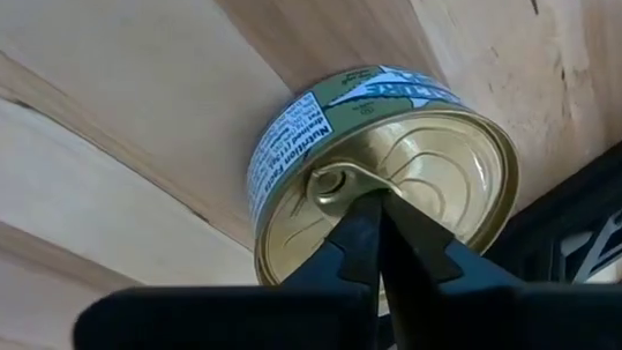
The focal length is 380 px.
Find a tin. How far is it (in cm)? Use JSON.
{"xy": [380, 128], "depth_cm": 10.0}
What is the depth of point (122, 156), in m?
0.105
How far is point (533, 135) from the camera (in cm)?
15.9
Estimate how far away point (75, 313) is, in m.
0.130
